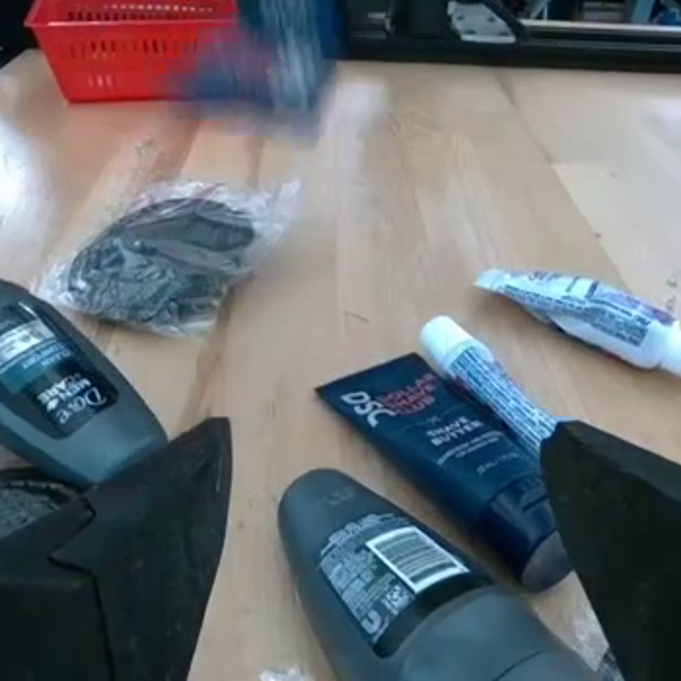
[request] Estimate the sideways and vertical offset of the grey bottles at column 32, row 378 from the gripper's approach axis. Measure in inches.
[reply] 4 in to the left; 1 in down
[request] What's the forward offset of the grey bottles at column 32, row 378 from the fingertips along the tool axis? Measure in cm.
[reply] around 8 cm
